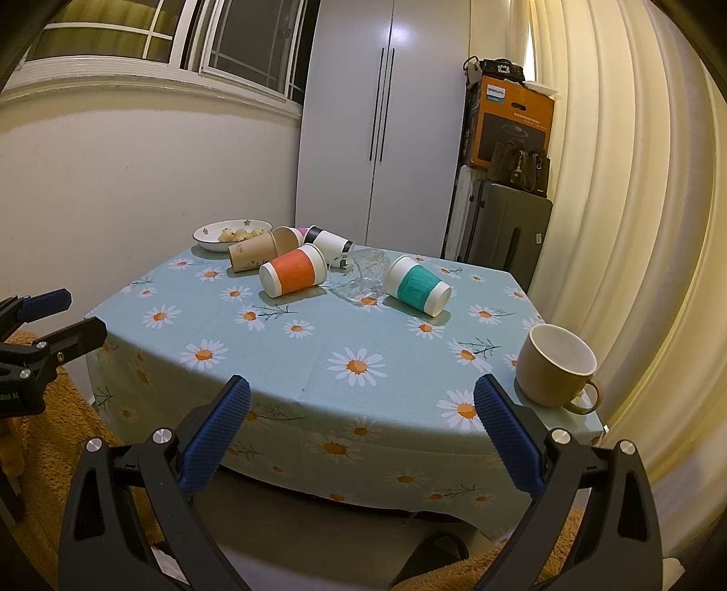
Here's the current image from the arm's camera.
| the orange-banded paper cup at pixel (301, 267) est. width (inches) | 2.4 |
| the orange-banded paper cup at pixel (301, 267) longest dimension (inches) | 4.3 |
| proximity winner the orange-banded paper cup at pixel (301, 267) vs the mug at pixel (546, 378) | mug |
